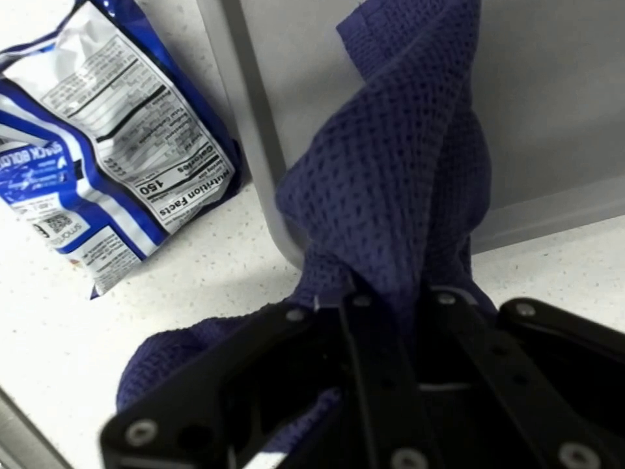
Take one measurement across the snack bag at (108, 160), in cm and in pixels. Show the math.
Real size ≈ 11.5 cm
Endpoints: (17, 45), (169, 236)
Size in pixels = √((169 - 17)² + (236 - 45)²) = 244 px
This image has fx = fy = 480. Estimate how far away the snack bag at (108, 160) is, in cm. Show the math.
Distance from the camera = focal length · real size / size in pixels = 480 · 11.5 / 244 = 22.6 cm
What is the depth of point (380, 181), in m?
0.131
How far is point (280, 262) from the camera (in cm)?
32.3
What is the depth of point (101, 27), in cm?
20.1
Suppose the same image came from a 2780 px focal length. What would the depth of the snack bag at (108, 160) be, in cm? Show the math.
Distance from the camera = focal length · real size / size in pixels = 2780 · 11.5 / 244 = 131.0 cm
